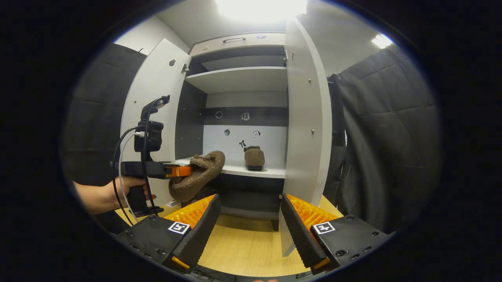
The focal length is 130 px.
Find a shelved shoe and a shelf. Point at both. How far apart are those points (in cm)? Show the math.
Shelved shoe: at (253, 158), depth ≈ 44.6 cm
Shelf: at (235, 169), depth ≈ 44.2 cm
Difference in the image plane ≈ 7.9 cm
Depth difference = 44.6 − 44.2 = 0.4 cm
Total distance = √(difference in the image plane² + depth difference²) = √(7.9² + 0.4²) = 7.9 cm
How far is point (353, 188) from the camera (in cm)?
71.1
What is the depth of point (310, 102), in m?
0.178
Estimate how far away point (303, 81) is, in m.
0.204
